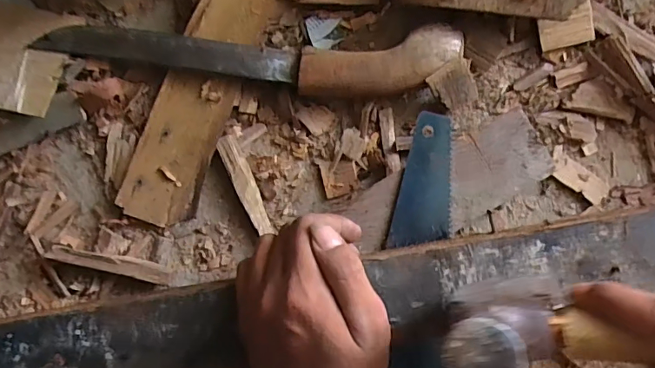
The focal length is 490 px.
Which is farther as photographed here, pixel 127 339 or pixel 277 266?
pixel 127 339

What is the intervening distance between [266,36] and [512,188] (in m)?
0.241

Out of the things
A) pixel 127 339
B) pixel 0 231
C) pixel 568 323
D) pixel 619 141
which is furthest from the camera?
pixel 0 231

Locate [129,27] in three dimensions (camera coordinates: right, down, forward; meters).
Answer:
(-0.182, -0.144, 0.445)

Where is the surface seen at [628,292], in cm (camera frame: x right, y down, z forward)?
(13.6, 4.9, 22.0)

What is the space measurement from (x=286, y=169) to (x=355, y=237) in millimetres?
131

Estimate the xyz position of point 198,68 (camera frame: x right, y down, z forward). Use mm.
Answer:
(-110, -99, 412)

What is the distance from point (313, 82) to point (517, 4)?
167mm

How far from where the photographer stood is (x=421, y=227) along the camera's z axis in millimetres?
370

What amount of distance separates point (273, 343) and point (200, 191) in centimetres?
18.6

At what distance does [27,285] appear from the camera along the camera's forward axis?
1.399 feet

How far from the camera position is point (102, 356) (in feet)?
1.056

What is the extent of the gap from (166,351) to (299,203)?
0.156 m

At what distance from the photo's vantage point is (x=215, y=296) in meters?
0.320

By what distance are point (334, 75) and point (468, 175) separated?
130mm

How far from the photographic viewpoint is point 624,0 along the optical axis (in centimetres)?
40.0

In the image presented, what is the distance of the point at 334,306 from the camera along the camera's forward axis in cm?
25.9

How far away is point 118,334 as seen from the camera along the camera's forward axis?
0.321 m

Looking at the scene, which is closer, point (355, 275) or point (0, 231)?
point (355, 275)

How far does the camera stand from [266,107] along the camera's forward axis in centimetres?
41.8

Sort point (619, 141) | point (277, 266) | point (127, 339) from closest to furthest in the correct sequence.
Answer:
1. point (277, 266)
2. point (127, 339)
3. point (619, 141)

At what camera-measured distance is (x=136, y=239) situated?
1.375 feet

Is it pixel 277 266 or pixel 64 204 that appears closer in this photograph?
pixel 277 266
